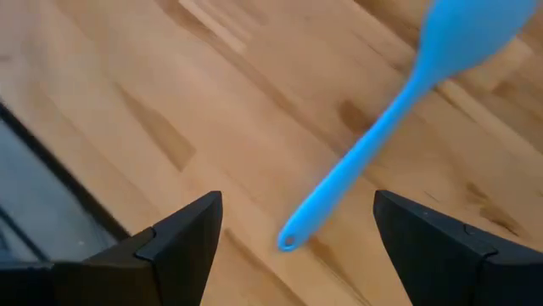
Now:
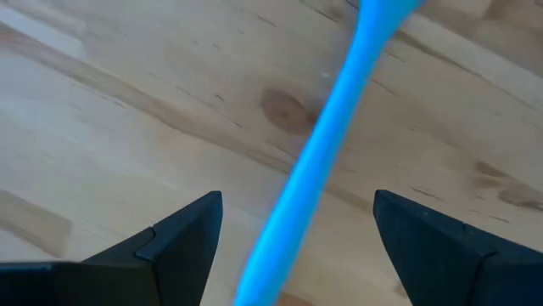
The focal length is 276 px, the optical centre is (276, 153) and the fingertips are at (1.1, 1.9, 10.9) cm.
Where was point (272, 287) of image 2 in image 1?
[306, 230]
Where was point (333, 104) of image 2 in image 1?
[383, 120]
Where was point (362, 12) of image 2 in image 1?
[417, 69]
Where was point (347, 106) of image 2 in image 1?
[391, 123]
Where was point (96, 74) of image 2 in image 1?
[246, 65]
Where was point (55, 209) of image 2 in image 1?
[190, 138]
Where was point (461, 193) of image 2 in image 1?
[454, 202]
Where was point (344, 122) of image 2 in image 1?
[387, 133]
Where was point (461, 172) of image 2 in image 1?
[457, 187]
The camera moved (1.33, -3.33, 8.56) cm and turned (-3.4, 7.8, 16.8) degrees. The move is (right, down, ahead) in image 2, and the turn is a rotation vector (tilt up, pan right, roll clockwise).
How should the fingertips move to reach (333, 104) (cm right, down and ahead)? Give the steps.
Same point in image 1: (383, 120)
Lens distortion: small
With the camera's turn undone = (383, 120) rotated by (3.4, -7.8, -16.8) degrees = (327, 82)
Parallax in y = 82 − 104 = -22 px
Pixels from centre = 82 − 153 = -71 px
Depth = (focal length × move down − pixels from centre × move ahead) / parallax = (276 × (-3.33) − (-71) × 8.56) / (-22) = (-919.08 − (-607.76)) / (-22) = -311.32 / (-22) = 14.2 cm
Right of the camera = (x − centre x) × depth / focal length = (333 − 276) × 14.2 / 276 = 2.9 cm
Down from the camera = (y − centre y) × depth / focal length = (104 − 153) × 14.2 / 276 = -2.5 cm
From the fingertips = (right, down, depth) − fingertips = (2.9, -2.5, 14.2) − (1.1, 1.9, 10.9) = (1.8, -4.4, 3.3) cm
Between the fingers? no
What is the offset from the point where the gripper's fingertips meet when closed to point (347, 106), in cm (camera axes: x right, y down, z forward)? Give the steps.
Same point in image 1: (391, 123)
Lens distortion: small
With the camera's turn undone = (391, 123) rotated by (3.4, -7.8, -16.8) degrees = (335, 82)
Parallax in y = 82 − 106 = -24 px
Pixels from centre = 82 − 153 = -71 px
Depth = (focal length × move down − pixels from centre × move ahead) / parallax = (276 × (-3.33) − (-71) × 8.56) / (-24) = (-919.08 − (-607.76)) / (-24) = -311.32 / (-24) = 13.0 cm
Right of the camera = (x − centre x) × depth / focal length = (347 − 276) × 13.0 / 276 = 3.3 cm
Down from the camera = (y − centre y) × depth / focal length = (106 − 153) × 13.0 / 276 = -2.2 cm
From the fingertips = (right, down, depth) − fingertips = (3.3, -2.2, 13.0) − (1.1, 1.9, 10.9) = (2.2, -4.1, 2.1) cm
Between the fingers? no
